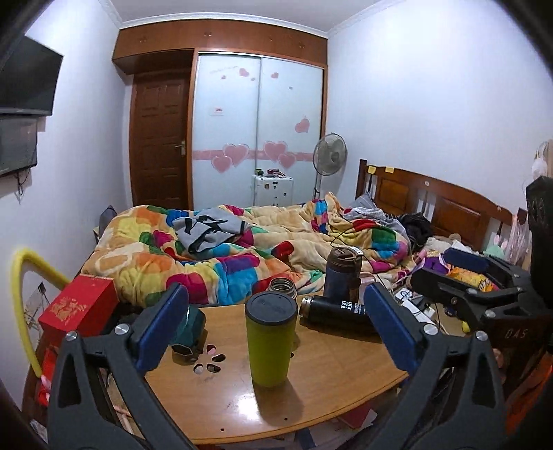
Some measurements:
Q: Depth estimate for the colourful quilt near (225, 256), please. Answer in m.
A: About 0.774 meters from the camera.
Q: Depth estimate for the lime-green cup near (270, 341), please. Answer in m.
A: About 0.235 meters from the camera.
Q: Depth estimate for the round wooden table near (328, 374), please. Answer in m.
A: About 0.315 meters from the camera.
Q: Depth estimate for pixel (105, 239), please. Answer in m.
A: About 0.792 meters from the camera.
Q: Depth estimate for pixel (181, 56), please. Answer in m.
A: About 1.723 meters from the camera.
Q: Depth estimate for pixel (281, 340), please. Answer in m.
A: About 0.239 meters from the camera.
